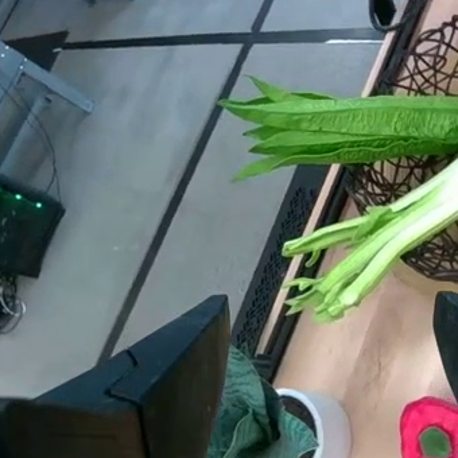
> How far is the small potted plant at (259, 422) from my fingertips?
approximately 31.9cm
